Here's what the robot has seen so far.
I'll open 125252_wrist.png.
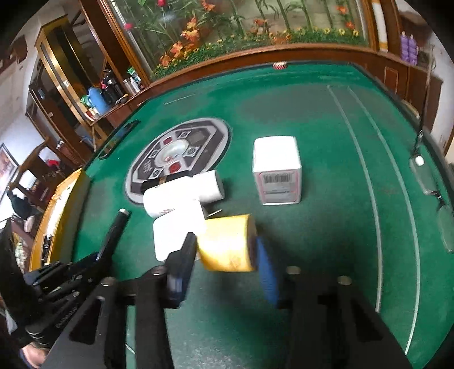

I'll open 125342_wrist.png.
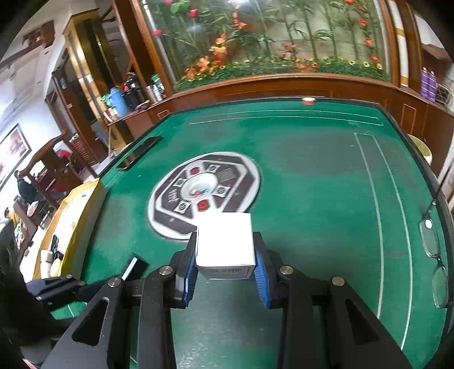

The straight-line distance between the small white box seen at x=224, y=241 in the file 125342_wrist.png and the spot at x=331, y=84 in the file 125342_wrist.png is 116.2 centimeters.
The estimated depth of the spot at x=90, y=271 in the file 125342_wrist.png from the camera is 20.1 centimeters.
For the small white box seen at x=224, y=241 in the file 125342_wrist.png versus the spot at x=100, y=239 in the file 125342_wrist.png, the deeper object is the spot at x=100, y=239 in the file 125342_wrist.png.
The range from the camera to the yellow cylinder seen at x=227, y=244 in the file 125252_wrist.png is 10.4 centimeters.
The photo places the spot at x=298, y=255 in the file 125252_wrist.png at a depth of 11.7 centimeters.
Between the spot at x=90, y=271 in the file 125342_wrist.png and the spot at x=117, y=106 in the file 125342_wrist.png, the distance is 185.5 centimeters.
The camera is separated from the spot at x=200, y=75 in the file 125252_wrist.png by 105.7 centimeters.
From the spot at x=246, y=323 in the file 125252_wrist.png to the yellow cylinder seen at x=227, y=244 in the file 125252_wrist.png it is 6.3 centimeters.
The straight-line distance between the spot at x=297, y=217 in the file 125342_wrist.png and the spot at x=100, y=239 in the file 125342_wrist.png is 32.2 centimeters.
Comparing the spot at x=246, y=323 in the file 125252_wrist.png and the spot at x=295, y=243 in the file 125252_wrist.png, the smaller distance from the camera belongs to the spot at x=246, y=323 in the file 125252_wrist.png.
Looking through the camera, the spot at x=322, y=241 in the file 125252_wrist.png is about 11.6 centimeters away.
